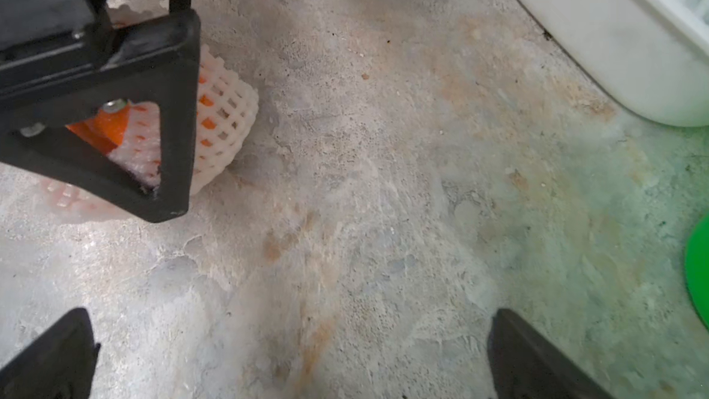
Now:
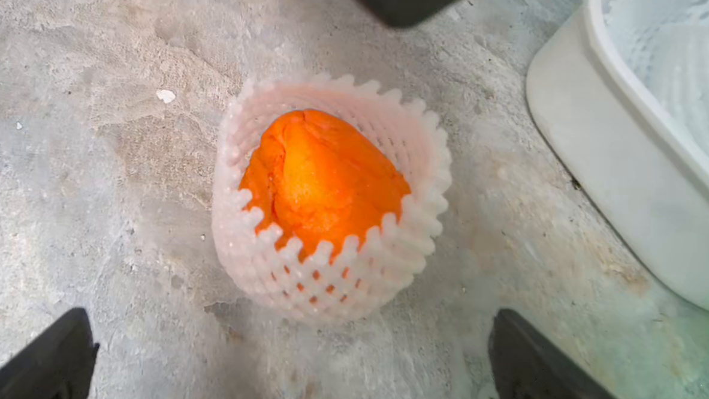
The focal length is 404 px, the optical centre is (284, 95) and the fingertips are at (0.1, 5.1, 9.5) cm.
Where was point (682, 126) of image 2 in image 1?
out of view
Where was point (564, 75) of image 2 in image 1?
out of view
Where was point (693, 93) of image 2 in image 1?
out of view
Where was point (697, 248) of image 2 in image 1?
[646, 61]
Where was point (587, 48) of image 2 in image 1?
out of view
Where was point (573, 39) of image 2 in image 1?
out of view
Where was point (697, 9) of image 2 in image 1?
out of view
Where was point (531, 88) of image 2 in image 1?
out of view
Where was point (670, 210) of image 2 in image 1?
[621, 33]
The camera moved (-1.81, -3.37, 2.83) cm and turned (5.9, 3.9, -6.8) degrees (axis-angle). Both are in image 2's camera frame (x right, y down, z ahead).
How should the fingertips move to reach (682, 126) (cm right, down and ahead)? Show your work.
In image 1: out of view, so can't triangulate
Estimated depth ≈ 16.4 cm
Right of the camera ≈ 16.2 cm
Down from the camera ≈ 1.1 cm
From the fingertips = (right, down, depth) − fingertips = (16.2, 1.1, 16.4) − (0.1, 5.1, 9.5) = (16.1, -4.0, 6.9) cm
Would the fingertips close on that exact spot? no
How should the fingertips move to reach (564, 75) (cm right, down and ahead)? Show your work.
In image 1: out of view, so can't triangulate
Estimated depth ≈ 19.3 cm
Right of the camera = (x − centre x) × depth / focal length = (564 − 284) × 19.3 / 404 = 13.4 cm
Down from the camera = (y − centre y) × depth / focal length = (75 − 95) × 19.3 / 404 = -1.0 cm
From the fingertips = (right, down, depth) − fingertips = (13.4, -1.0, 19.3) − (0.1, 5.1, 9.5) = (13.3, -6.1, 9.8) cm
Would the fingertips close on that exact spot? no
